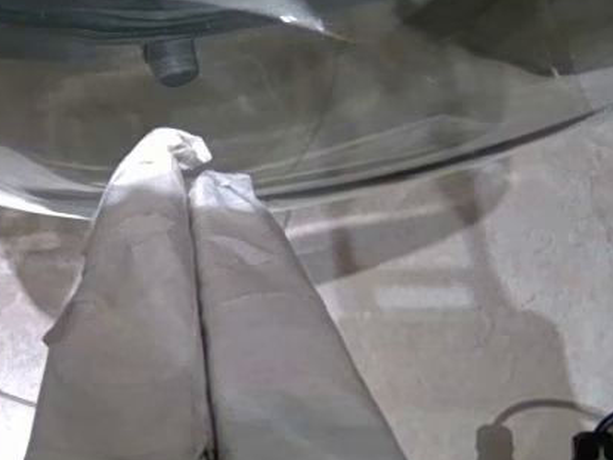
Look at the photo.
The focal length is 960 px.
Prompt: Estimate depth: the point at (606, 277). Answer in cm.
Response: 83.5cm.

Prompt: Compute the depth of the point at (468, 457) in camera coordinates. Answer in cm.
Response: About 77.6cm from the camera.

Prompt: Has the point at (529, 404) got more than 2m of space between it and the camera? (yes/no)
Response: no

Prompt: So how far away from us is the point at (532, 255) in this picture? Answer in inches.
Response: It's 32.6in away.

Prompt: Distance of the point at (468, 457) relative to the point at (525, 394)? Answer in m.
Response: I get 0.068m.

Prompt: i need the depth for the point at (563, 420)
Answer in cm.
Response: That's 79.7cm.

